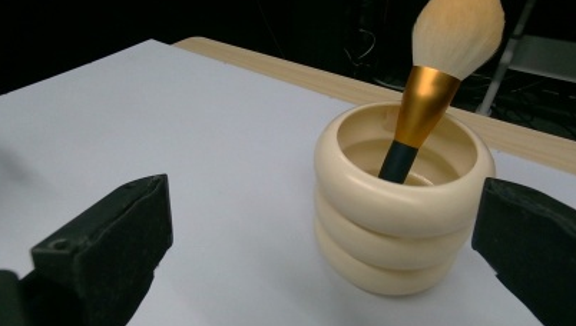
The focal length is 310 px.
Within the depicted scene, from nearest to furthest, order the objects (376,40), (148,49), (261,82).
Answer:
(261,82) → (148,49) → (376,40)

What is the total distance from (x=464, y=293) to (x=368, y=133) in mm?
126

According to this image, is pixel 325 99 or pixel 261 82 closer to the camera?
pixel 325 99

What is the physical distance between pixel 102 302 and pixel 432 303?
20.4 cm

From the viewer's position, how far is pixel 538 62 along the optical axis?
1270 millimetres

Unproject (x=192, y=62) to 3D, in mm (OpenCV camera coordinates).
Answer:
(-155, -164, 506)

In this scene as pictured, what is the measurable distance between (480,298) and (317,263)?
0.11 metres

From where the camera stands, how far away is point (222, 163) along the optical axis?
0.32 m

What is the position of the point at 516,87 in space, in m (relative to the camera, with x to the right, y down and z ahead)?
(1.121, -0.369, 1.506)

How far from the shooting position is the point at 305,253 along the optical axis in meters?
0.24

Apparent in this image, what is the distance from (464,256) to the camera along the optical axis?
0.745ft

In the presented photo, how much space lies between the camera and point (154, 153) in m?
0.34

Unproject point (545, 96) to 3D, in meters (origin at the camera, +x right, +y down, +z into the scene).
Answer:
(1.306, -0.338, 1.557)

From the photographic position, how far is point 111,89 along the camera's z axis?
0.45 metres

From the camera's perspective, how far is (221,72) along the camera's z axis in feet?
1.56

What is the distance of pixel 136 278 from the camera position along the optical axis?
0.07 metres

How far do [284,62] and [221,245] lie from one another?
1.254 feet

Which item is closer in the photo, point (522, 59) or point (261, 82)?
point (261, 82)

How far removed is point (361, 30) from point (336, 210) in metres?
1.58

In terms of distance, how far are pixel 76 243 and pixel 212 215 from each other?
21.7 cm

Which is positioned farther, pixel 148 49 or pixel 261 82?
pixel 148 49

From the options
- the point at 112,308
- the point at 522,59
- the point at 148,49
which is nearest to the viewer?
the point at 112,308

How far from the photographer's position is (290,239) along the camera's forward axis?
24.6 centimetres
